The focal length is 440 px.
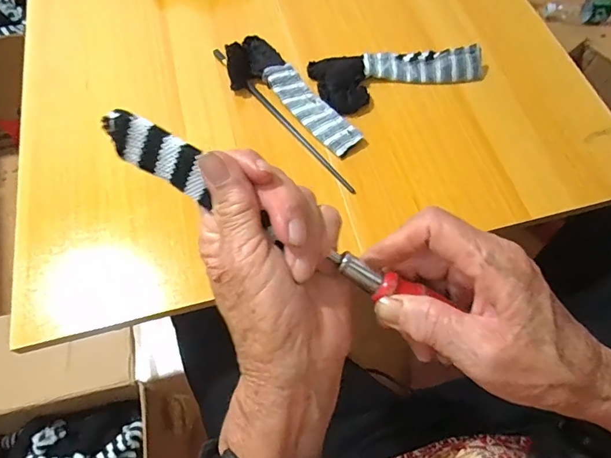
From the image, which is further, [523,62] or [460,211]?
[523,62]

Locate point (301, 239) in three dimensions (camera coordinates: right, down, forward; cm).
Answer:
(-0.2, 0.5, 21.1)

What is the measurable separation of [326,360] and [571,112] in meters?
0.402

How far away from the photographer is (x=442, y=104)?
46.2 centimetres

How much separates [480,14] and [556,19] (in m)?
0.969

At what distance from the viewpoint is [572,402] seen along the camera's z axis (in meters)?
0.205

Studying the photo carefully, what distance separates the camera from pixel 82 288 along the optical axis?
389 millimetres

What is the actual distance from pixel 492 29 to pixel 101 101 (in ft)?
1.462

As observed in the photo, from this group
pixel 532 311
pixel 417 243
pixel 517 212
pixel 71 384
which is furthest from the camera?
pixel 71 384

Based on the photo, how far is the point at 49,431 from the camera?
0.603 metres

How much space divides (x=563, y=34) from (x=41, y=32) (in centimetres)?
139.2

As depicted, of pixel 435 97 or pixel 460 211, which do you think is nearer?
pixel 460 211

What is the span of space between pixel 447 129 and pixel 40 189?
0.404 m

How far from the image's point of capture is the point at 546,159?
428mm

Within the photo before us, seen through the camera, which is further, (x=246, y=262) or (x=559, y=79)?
(x=559, y=79)

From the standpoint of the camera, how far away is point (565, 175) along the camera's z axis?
1.359ft

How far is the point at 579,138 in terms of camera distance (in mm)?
436

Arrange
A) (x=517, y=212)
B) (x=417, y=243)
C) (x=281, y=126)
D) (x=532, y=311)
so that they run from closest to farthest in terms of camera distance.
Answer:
(x=532, y=311)
(x=417, y=243)
(x=517, y=212)
(x=281, y=126)

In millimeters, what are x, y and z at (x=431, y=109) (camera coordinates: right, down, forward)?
(132, -124, 458)

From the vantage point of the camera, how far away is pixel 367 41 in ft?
1.676

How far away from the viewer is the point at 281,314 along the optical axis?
0.207 m

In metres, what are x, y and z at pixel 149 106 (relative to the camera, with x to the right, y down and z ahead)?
(-0.165, -0.130, 0.478)

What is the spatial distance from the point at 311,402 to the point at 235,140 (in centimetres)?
30.0
